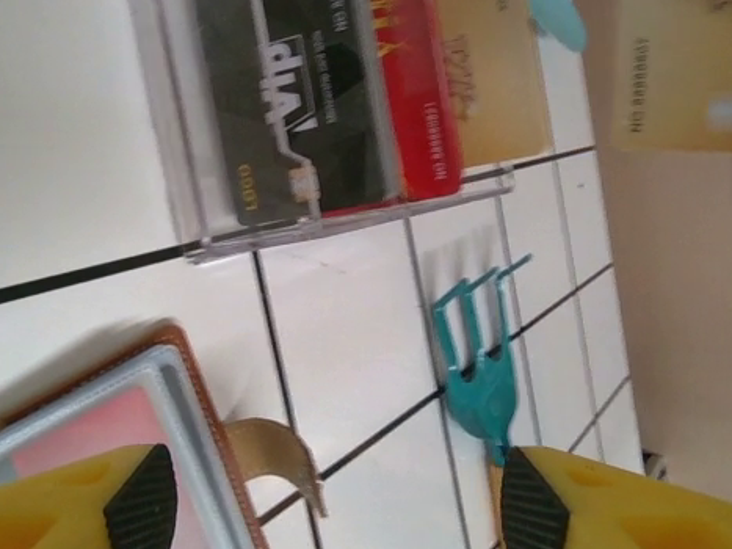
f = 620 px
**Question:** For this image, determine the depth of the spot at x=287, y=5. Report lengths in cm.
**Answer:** 19.1 centimetres

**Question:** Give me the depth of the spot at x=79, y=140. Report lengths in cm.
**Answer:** 17.4 centimetres

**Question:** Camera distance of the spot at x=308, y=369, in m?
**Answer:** 0.244 metres

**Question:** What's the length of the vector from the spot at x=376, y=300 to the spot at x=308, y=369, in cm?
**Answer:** 5.3 centimetres

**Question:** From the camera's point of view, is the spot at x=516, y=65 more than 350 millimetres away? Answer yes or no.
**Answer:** no

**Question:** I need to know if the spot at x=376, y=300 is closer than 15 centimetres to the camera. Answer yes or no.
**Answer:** no

